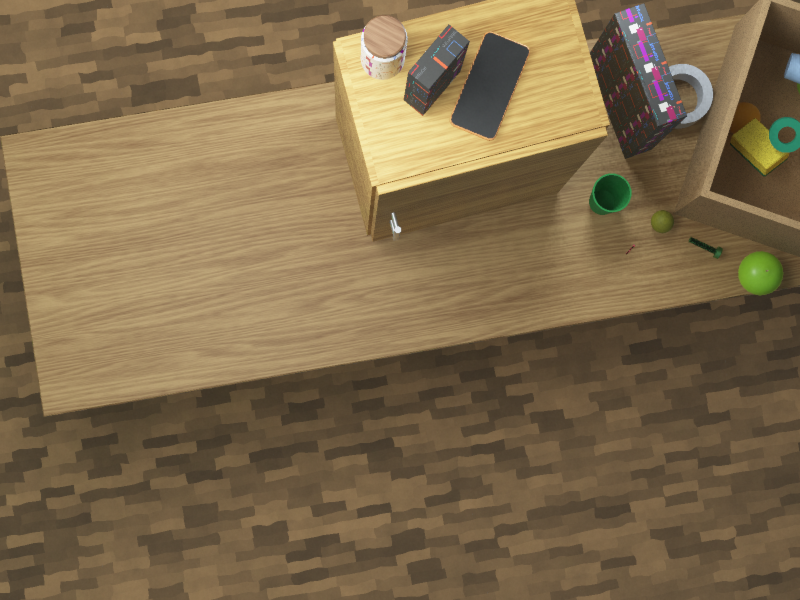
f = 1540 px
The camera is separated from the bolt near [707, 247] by 2.86 meters.
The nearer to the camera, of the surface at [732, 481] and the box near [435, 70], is the box near [435, 70].
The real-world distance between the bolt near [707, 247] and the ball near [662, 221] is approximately 0.10 meters.
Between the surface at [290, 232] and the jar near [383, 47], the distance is 0.74 meters.
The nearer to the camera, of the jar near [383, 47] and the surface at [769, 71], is the jar near [383, 47].
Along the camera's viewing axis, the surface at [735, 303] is 3.50 meters out.
